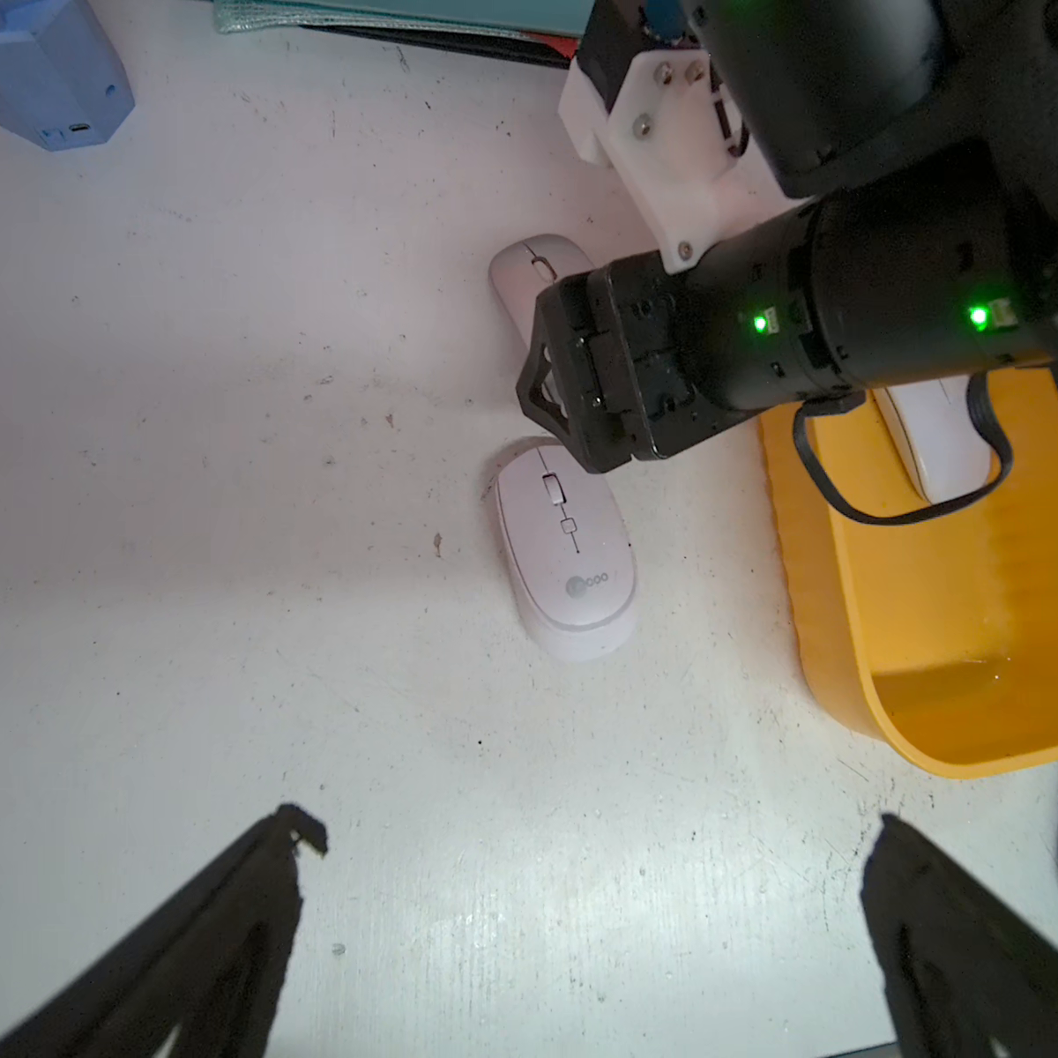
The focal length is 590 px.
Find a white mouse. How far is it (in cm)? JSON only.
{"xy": [562, 526], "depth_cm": 27.6}
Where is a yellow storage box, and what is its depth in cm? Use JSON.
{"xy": [968, 622], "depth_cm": 34.1}
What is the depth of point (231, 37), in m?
0.314
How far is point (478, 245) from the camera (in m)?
0.323
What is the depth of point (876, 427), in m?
0.350
